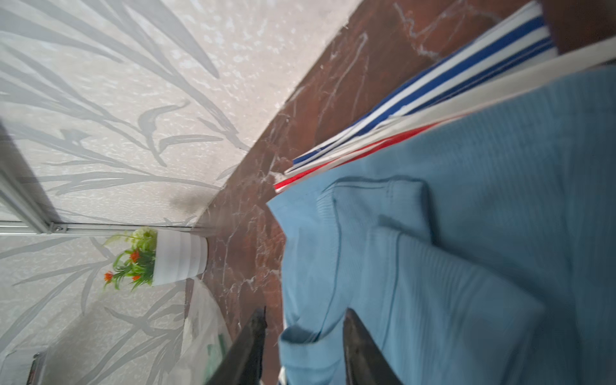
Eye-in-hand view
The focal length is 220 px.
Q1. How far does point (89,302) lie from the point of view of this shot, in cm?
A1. 67.5 cm.

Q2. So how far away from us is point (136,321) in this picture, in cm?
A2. 72.1 cm.

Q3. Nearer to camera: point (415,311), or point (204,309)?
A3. Point (415,311).

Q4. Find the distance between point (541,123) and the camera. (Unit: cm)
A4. 6.9 cm.

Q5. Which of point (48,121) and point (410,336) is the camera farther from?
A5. Point (48,121).

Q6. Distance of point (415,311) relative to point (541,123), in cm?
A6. 8.2 cm.

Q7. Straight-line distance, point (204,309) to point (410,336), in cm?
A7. 55.6 cm.

